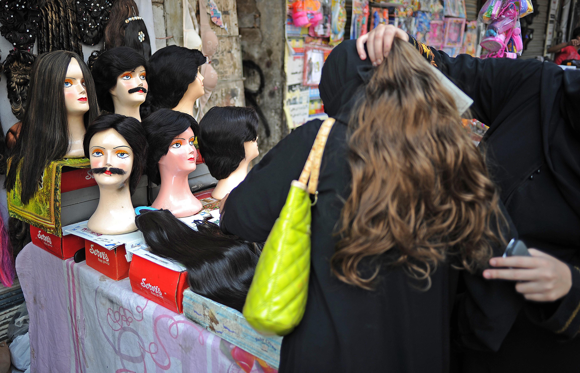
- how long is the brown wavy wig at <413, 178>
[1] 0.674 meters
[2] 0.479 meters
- [2]
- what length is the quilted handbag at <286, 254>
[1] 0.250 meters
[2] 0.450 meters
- [2]
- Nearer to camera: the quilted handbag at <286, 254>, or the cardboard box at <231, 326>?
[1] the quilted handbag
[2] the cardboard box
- [1]
